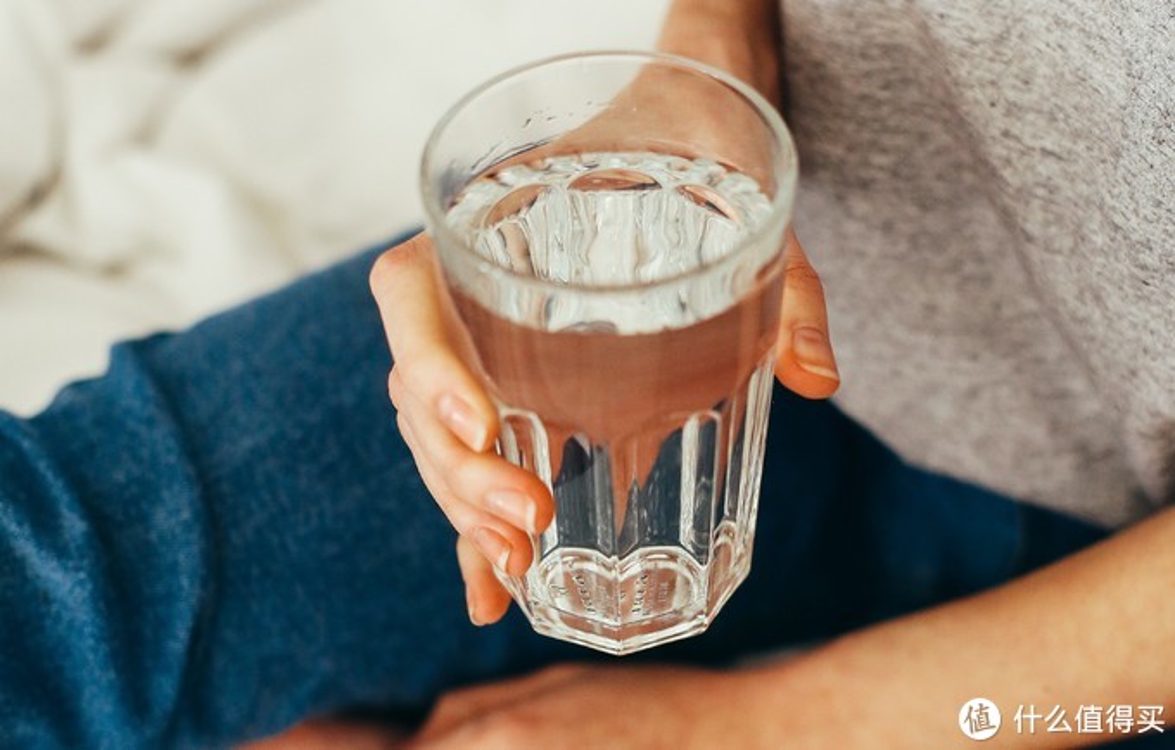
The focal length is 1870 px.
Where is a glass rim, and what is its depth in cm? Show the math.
Position in the image: (590, 289)
Opposite edges: (420, 192), (797, 158)
Size in the image = √((797 - 420)² + (192 - 158)²) = 379 px
True size ≈ 8.3 cm
Depth = focal length × true size / size in the image = 1870 × 8.3 / 379 = 41.0 cm
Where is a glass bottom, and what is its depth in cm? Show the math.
Position in the image: (631, 595)
Opposite edges: (522, 609), (745, 578)
Size in the image = √((745 - 522)² + (609 - 578)²) = 225 px
True size ≈ 6.0 cm
Depth = focal length × true size / size in the image = 1870 × 6.0 / 225 = 49.9 cm
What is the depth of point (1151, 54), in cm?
49.6
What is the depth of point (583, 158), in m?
0.459
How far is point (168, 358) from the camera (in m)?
0.577
